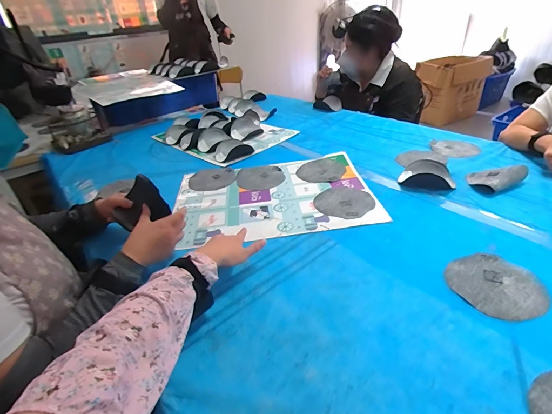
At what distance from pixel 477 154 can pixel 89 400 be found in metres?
1.109

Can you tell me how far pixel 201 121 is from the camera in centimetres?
143.7

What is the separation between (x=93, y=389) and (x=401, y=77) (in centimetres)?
156.9

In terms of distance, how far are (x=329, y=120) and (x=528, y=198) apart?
0.805 m

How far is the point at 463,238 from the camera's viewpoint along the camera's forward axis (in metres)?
0.645

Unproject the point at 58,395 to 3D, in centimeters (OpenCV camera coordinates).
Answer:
(-18.0, 15.6, 25.9)

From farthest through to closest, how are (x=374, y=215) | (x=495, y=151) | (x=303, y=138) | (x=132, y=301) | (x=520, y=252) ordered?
(x=303, y=138)
(x=495, y=151)
(x=374, y=215)
(x=520, y=252)
(x=132, y=301)

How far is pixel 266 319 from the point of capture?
52.3cm

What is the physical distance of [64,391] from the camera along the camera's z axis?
26.3 centimetres

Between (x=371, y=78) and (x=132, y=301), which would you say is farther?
(x=371, y=78)

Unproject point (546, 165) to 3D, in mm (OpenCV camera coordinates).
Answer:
(722, -110, 837)

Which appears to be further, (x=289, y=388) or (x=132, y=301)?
(x=289, y=388)

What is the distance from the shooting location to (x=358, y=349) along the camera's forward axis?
1.537 ft

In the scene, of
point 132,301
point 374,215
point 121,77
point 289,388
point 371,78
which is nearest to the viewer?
point 132,301

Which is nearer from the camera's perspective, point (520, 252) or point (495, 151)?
point (520, 252)

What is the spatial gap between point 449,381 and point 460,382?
1.4cm

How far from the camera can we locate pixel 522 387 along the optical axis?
1.325 ft

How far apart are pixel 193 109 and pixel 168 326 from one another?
172.8 cm

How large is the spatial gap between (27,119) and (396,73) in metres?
2.362

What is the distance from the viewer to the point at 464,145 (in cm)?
102.6

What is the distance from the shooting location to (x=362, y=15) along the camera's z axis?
134.8 centimetres

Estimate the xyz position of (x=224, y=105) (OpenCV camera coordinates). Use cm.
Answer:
(-27.9, -55.4, 171.5)

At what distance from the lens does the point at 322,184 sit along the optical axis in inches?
34.87
